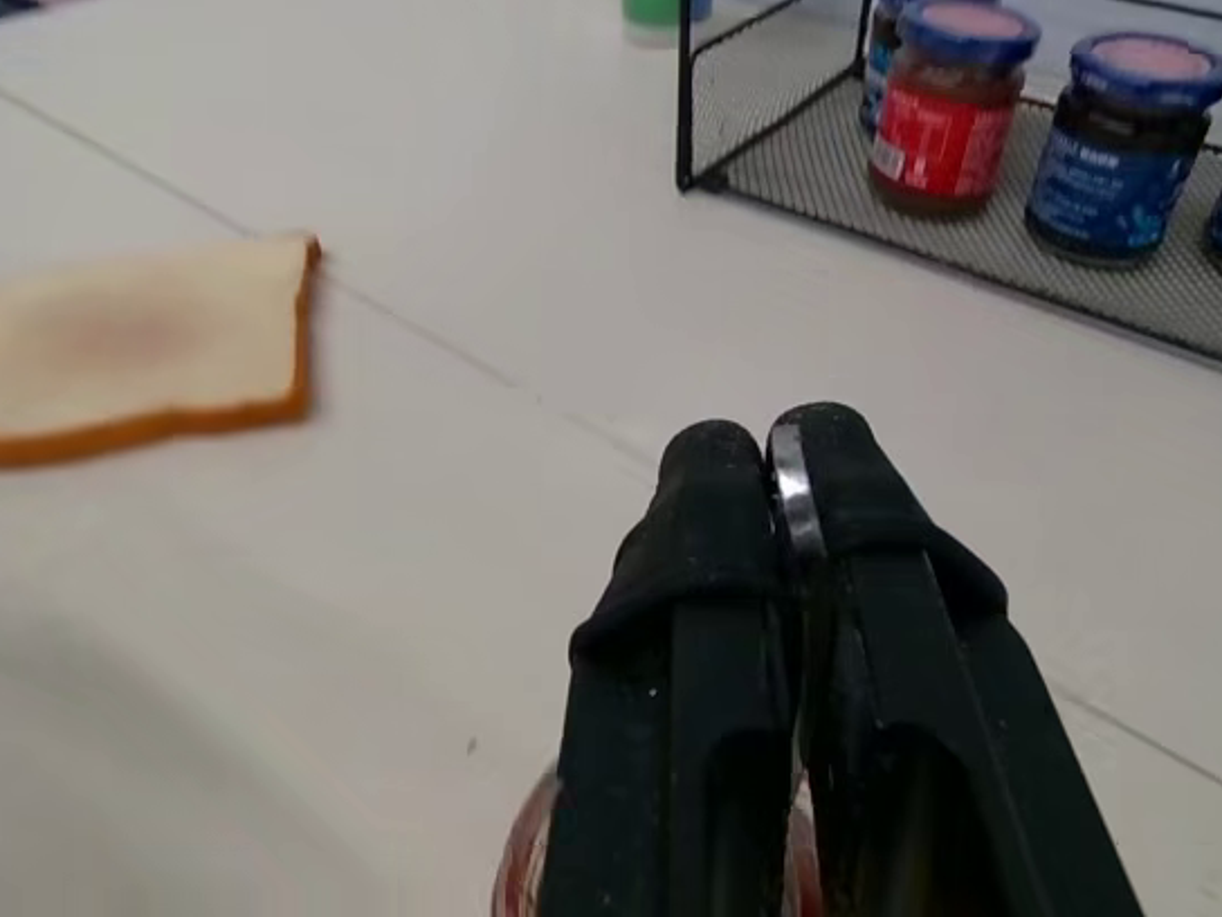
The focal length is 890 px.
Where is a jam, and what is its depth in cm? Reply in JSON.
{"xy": [1131, 113], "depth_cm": 33.1}
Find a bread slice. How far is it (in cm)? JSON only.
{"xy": [104, 356], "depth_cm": 30.1}
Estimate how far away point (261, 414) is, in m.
0.289
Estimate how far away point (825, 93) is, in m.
0.489
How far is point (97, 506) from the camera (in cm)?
26.8
